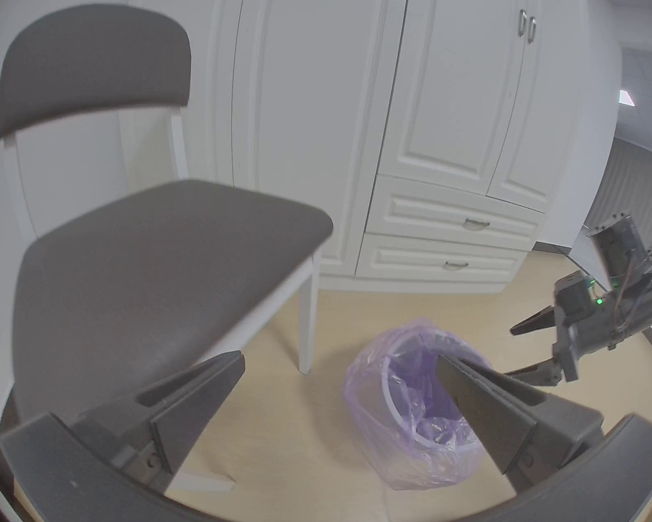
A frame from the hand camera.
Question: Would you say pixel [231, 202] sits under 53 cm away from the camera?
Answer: Yes.

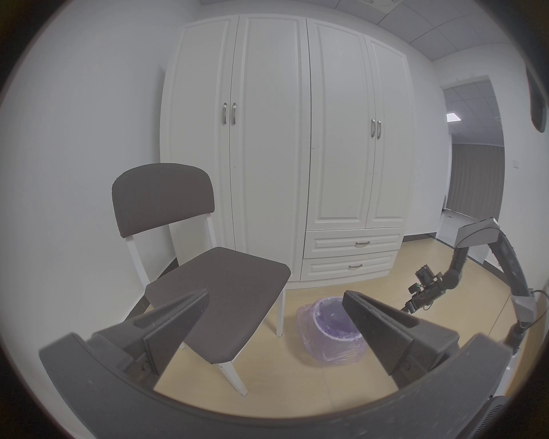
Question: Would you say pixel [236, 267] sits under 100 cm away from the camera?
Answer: Yes.

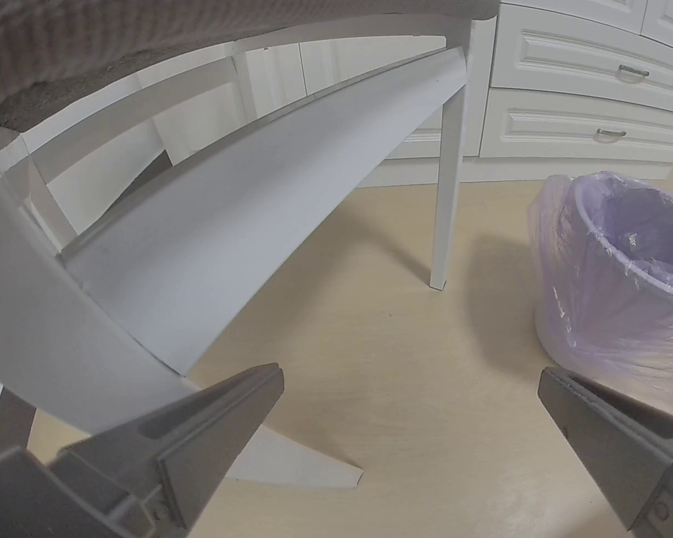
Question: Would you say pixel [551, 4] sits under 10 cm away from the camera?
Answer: No.

